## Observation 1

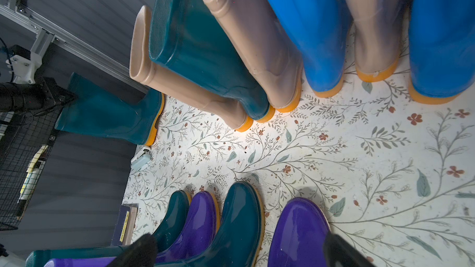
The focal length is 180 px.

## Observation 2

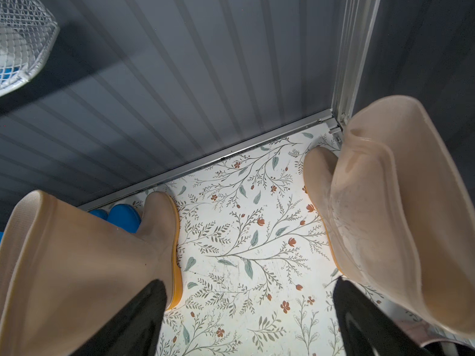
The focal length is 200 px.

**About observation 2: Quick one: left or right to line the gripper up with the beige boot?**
right

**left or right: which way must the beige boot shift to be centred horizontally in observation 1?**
right

